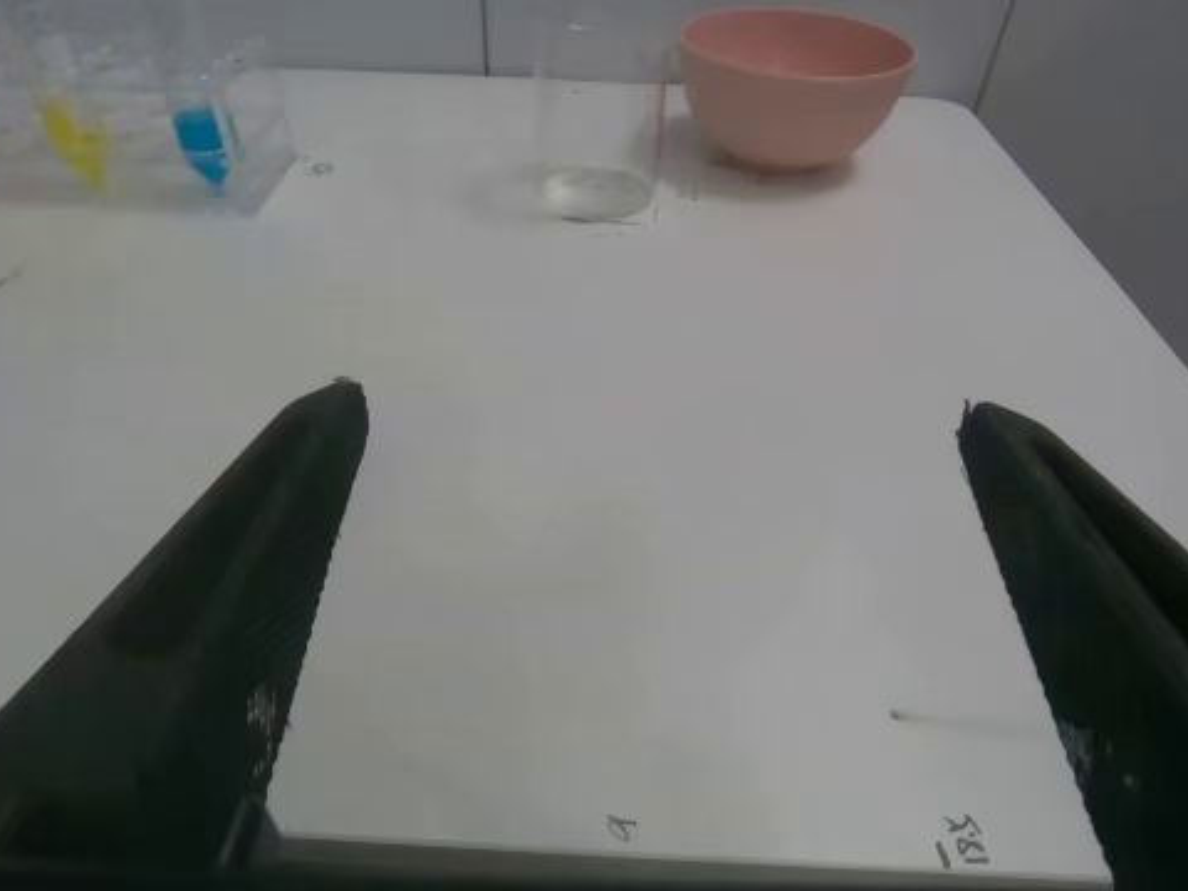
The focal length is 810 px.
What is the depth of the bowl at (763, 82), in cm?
47.2
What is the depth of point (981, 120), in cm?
65.9
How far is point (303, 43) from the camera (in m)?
0.641
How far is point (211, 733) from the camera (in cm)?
7.5
